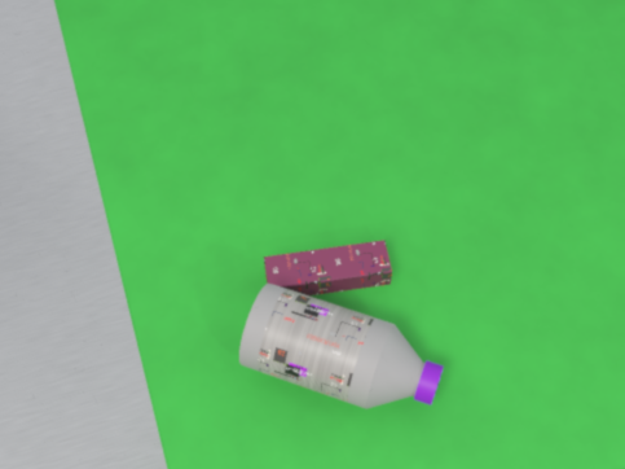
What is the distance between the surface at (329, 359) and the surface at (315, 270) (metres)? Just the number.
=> 0.103
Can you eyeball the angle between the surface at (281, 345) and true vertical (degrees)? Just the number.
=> 51
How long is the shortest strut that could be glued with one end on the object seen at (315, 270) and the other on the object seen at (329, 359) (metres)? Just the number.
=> 0.008
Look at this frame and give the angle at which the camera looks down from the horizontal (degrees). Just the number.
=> 58
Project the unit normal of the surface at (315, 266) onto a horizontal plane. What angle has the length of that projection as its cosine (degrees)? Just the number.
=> 90
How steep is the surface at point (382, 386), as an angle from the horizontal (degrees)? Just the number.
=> 61
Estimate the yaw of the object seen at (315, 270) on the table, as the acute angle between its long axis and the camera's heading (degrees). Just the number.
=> 82
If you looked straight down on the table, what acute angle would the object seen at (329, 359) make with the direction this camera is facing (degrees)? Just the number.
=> 69
